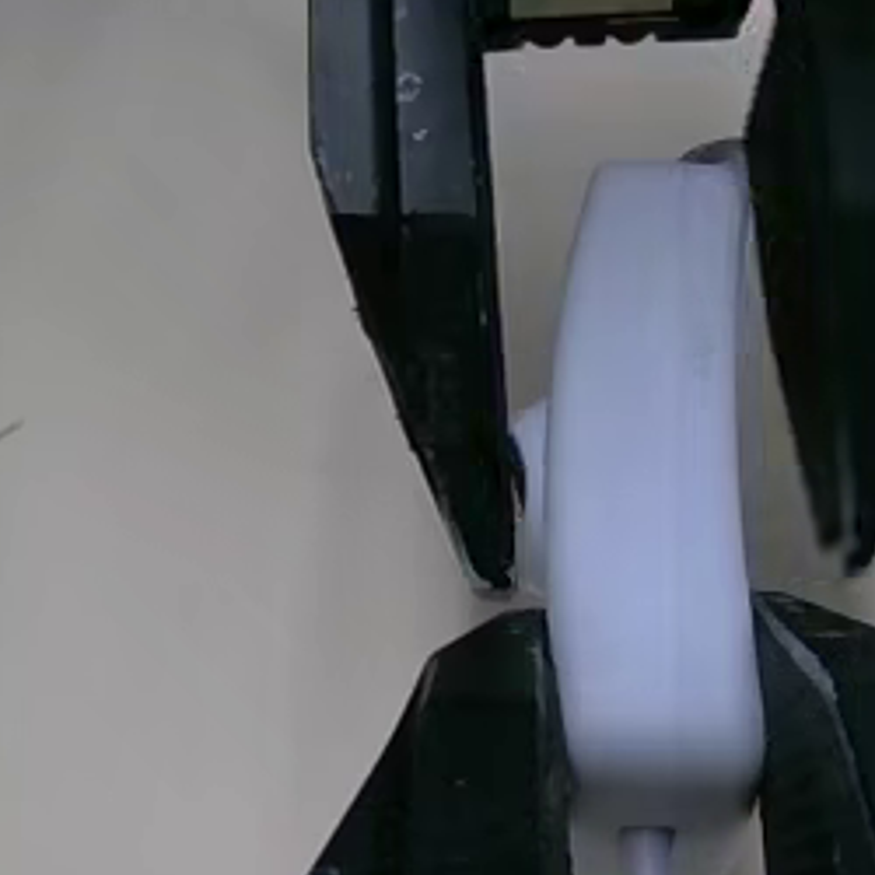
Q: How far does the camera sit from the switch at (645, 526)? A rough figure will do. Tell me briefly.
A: From the lens, the switch at (645, 526) is about 4 in away.
